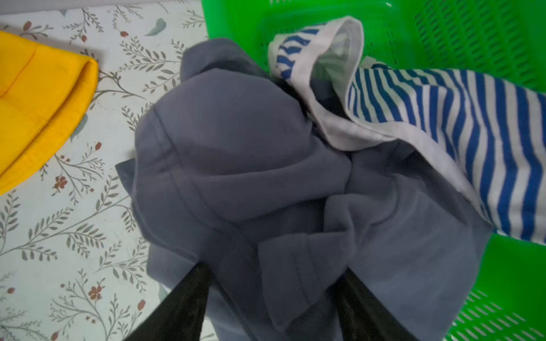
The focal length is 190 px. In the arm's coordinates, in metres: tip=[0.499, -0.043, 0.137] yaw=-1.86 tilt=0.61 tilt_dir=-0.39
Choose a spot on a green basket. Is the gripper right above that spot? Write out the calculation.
Green basket: pixel (443, 29)
Going straight down, the gripper lands at: (263, 233)
Error right in the image ≈ 0.187 m
Error up in the image ≈ 0.204 m
Image right, in the arm's axes = (cos(yaw), sin(yaw)) = (cos(-1.86), sin(-1.86)) = (-0.285, -0.958)
Image up, in the arm's axes = (-sin(yaw), cos(yaw)) = (0.958, -0.285)
Move = error right * image right + error up * image up = 0.187 * (-0.285, -0.958) + 0.204 * (0.958, -0.285) = (0.142, -0.237) m
Target = tip + move = (0.499, -0.043) + (0.142, -0.237) = (0.641, -0.280) m
Distance to move = sqrt(0.142^2 + (-0.237)^2) = 0.276 m
Lined up (within 0.02 m)? 0.276 >= 0.02, so no
